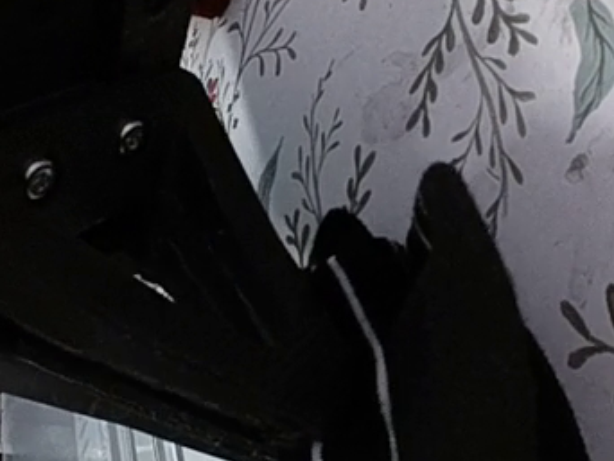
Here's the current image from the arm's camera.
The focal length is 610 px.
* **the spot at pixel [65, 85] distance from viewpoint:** 111 mm
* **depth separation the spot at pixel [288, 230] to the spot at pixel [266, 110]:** 26 mm
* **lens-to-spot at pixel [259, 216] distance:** 110 mm
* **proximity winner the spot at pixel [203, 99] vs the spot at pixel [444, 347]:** the spot at pixel [444, 347]
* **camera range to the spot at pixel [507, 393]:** 87 mm
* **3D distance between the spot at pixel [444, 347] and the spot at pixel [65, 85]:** 85 mm
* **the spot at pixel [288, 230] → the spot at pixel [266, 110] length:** 46 mm
